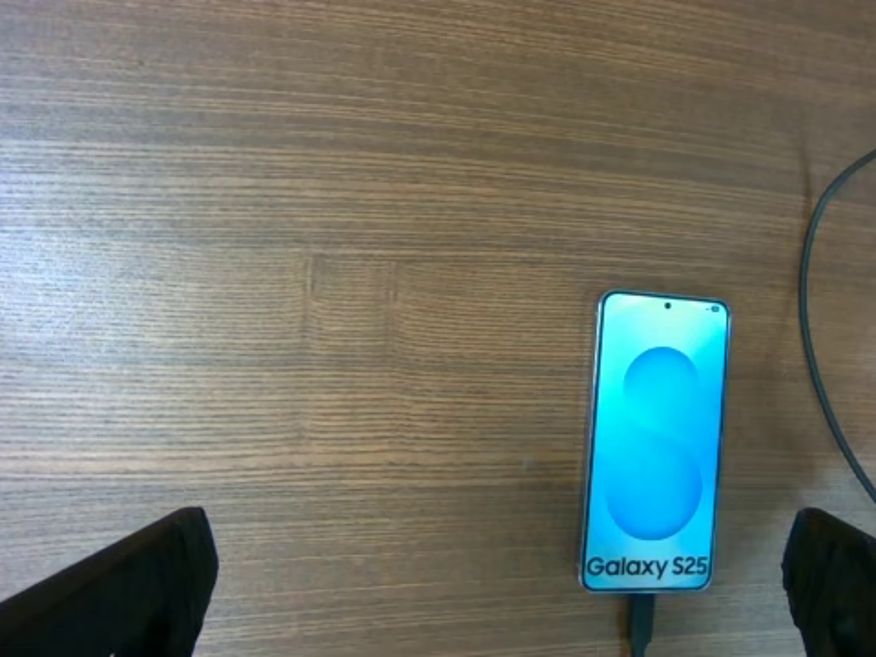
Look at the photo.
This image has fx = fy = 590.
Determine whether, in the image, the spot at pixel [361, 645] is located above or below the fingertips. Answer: below
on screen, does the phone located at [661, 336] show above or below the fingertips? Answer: above
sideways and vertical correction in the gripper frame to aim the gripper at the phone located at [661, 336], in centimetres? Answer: right: 7.6, down: 5.9
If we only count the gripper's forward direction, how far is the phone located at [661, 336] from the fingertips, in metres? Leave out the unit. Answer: 0.190
